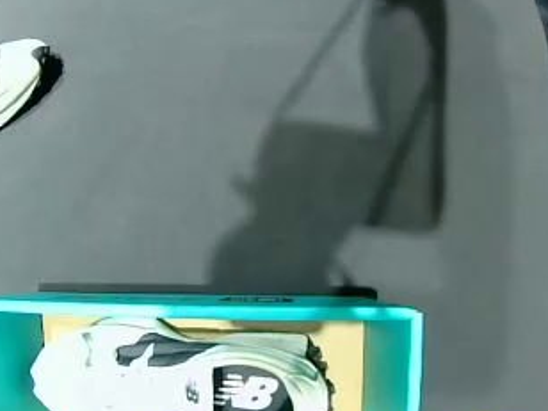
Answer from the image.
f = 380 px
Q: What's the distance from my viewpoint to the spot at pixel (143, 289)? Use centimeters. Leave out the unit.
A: 36.4
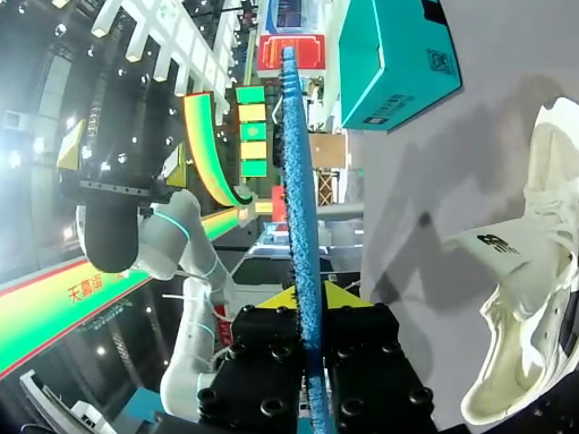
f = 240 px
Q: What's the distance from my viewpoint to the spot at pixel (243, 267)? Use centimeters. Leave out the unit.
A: 607.7
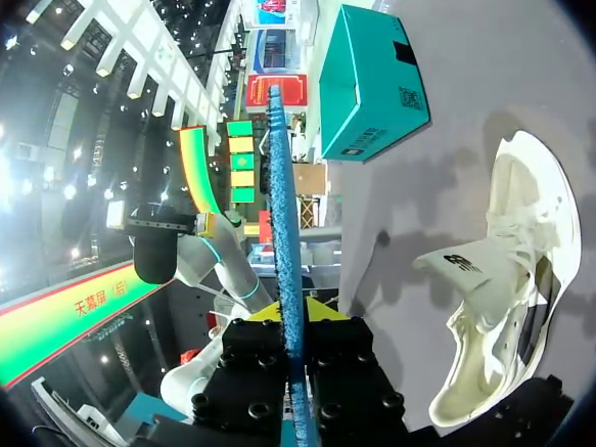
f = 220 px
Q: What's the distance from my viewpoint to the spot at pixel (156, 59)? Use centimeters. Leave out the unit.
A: 411.8
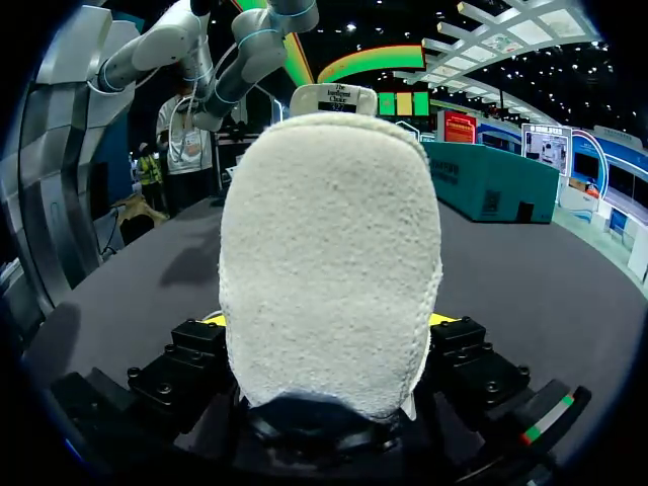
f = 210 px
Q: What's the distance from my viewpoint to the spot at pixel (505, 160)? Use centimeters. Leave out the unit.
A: 27.3
